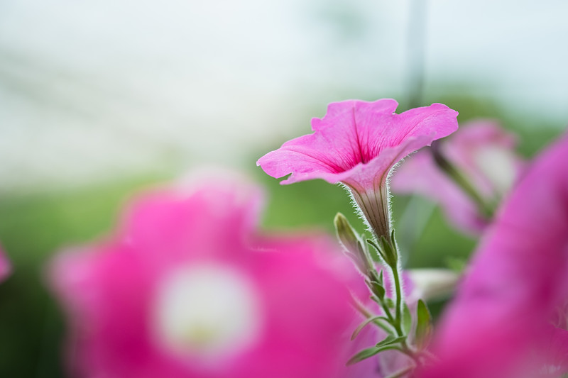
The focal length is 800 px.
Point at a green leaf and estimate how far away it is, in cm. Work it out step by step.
Pixel: (368, 353)
Edges: (346, 364), (394, 345)
Size in pixels = sqrt((394 - 346)^2 + (364 - 345)^2) = 52 px
Real size ≈ 1.5 cm
Distance from the camera = focal length * real size / size in pixels = 800 * 1.5 / 52 = 23.1 cm
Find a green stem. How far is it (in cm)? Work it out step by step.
Pixel: (398, 301)
Edges: (397, 251), (400, 335)
Size in pixels = sqrt((400 - 397)^2 + (335 - 251)^2) = 84 px
Real size ≈ 2.6 cm
Distance from the camera = focal length * real size / size in pixels = 800 * 2.6 / 84 = 24.8 cm
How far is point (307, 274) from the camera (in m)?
0.18
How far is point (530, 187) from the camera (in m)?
0.26
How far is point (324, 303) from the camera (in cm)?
18.4
